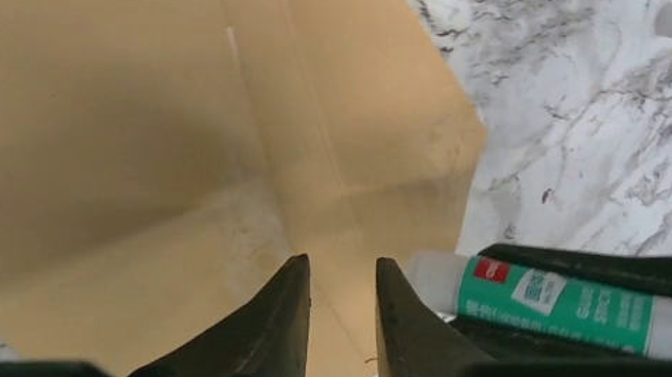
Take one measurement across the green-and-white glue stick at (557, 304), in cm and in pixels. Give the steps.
Physical size ≈ 1.5 cm
Edge pixels: (552, 333), (563, 278)
Apparent size = √((563 - 552)² + (333 - 278)²) = 56 px
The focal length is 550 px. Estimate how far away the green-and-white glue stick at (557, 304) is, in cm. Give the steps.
Distance from the camera = focal length × physical size / apparent size = 550 × 1.5 / 56 = 14.7 cm
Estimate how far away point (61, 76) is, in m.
0.129
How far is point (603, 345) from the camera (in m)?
0.136
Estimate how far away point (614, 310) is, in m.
0.136
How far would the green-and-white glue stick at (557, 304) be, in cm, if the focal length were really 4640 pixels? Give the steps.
Distance from the camera = focal length × physical size / apparent size = 4640 × 1.5 / 56 = 124.3 cm
